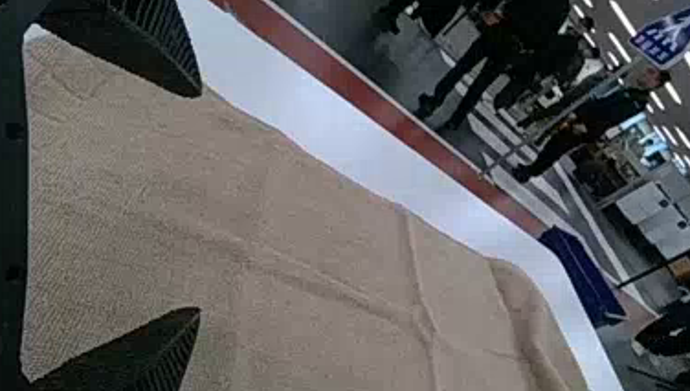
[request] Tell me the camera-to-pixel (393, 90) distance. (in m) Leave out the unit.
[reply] 3.47
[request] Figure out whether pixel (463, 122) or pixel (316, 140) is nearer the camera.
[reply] pixel (316, 140)
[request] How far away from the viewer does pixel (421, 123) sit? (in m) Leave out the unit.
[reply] 3.43
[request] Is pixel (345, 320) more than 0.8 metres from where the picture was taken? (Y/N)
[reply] N.
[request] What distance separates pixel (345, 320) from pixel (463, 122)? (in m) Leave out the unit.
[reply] 4.39
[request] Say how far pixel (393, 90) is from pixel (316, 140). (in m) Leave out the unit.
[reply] 3.15
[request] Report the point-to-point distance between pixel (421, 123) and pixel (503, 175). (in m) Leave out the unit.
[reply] 1.39
